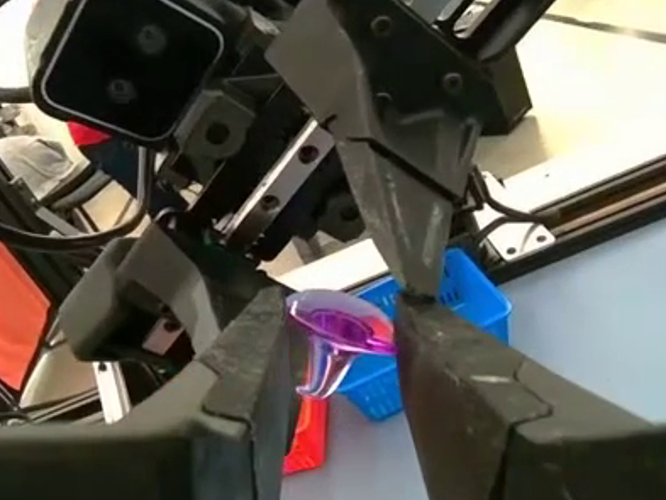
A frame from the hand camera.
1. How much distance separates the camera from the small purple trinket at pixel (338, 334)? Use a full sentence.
The estimated depth of the small purple trinket at pixel (338, 334) from the camera is 10.5 cm.
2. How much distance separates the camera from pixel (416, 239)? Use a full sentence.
The estimated depth of pixel (416, 239) from the camera is 10.5 cm.
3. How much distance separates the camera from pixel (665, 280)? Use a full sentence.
The estimated depth of pixel (665, 280) from the camera is 47.7 cm.
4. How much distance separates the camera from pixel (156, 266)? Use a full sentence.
The estimated depth of pixel (156, 266) from the camera is 15.9 cm.
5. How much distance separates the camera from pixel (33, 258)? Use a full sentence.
The estimated depth of pixel (33, 258) from the camera is 52.0 cm.
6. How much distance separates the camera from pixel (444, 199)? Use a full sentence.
The estimated depth of pixel (444, 199) from the camera is 12.3 cm.
